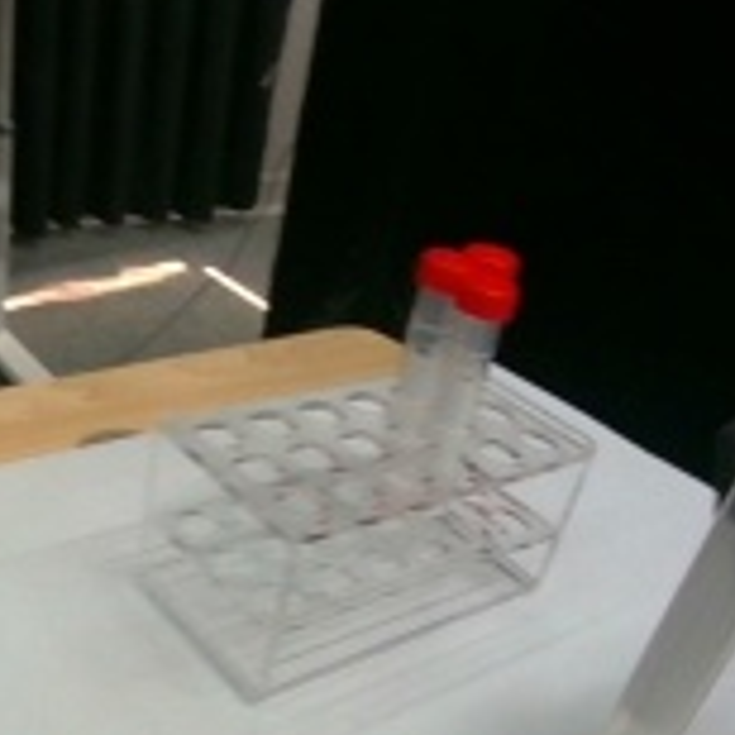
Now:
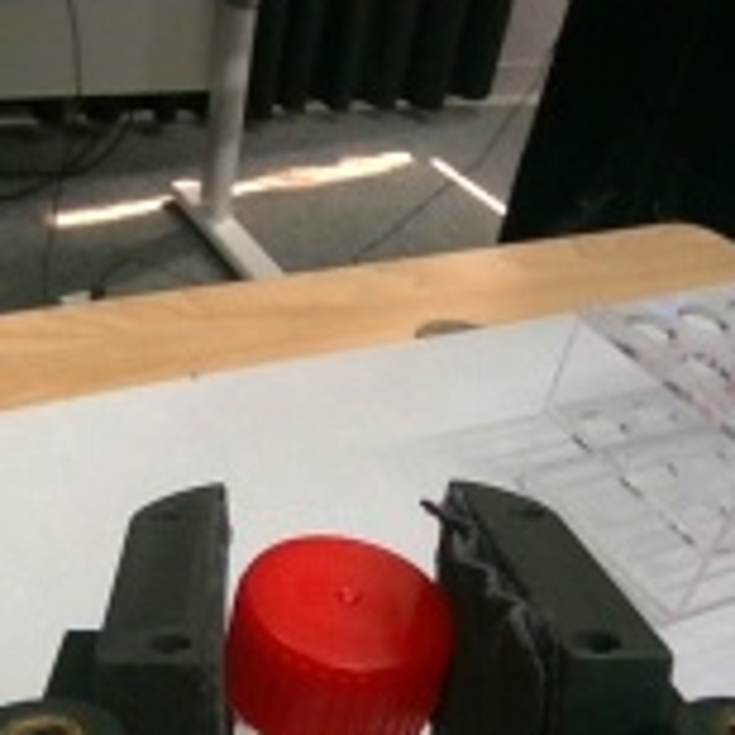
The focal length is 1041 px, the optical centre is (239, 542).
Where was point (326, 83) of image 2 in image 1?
[99, 200]
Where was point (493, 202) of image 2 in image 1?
[261, 304]
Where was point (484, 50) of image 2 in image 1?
[246, 165]
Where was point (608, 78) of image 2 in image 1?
[338, 192]
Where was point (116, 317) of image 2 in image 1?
out of view
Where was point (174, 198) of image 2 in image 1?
out of view
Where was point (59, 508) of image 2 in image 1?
out of view
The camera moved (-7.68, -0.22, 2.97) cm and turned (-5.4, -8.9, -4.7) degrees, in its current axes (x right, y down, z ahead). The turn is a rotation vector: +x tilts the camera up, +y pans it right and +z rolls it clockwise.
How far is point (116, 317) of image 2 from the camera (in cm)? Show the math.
In image 1: out of view, so can't triangulate
Depth: about 46.9 cm
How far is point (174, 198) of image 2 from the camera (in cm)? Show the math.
In image 1: out of view, so can't triangulate
Depth: about 193.2 cm
